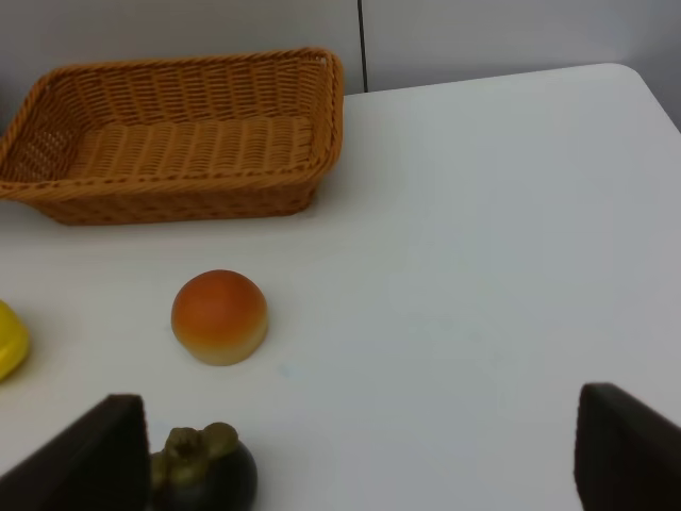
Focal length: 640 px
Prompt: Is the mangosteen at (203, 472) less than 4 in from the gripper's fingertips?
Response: No.

